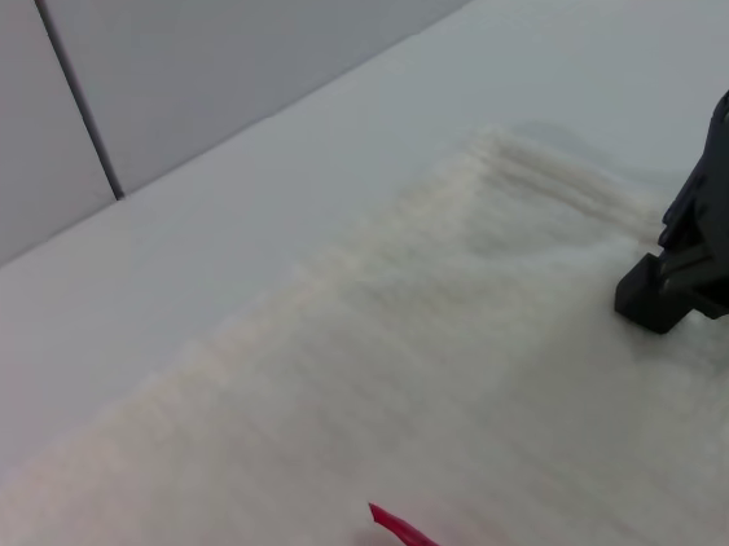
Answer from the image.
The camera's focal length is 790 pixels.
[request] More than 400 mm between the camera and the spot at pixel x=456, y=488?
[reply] No.
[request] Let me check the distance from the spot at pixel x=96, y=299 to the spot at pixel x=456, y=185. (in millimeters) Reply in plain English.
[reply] The distance separating the spot at pixel x=96, y=299 and the spot at pixel x=456, y=185 is roughly 161 mm.
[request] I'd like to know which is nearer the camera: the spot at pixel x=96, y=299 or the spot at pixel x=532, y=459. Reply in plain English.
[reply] Of the spot at pixel x=96, y=299 and the spot at pixel x=532, y=459, the shallower in depth is the spot at pixel x=532, y=459.
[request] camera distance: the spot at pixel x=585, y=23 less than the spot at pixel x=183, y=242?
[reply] No.
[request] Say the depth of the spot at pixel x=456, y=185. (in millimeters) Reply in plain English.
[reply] The spot at pixel x=456, y=185 is at a depth of 351 mm.
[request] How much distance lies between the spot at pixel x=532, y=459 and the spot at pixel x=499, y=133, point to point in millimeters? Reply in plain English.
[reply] Straight-line distance, the spot at pixel x=532, y=459 to the spot at pixel x=499, y=133: 180 mm.
